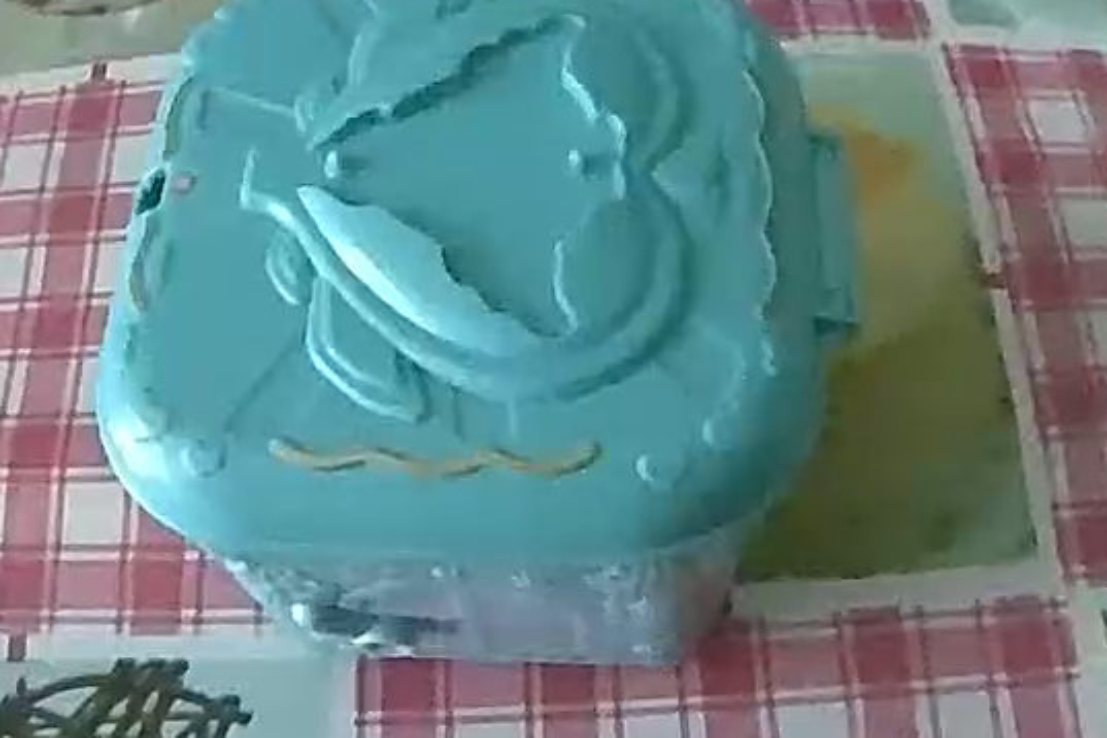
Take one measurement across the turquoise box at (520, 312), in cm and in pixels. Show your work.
Actual size: about 8.3 cm
Edges: (112, 312), (852, 312)
Apparent size = 852 - 112 = 740 px
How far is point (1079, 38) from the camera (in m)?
0.25
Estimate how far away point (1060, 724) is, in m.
0.19
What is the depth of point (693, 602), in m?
0.17
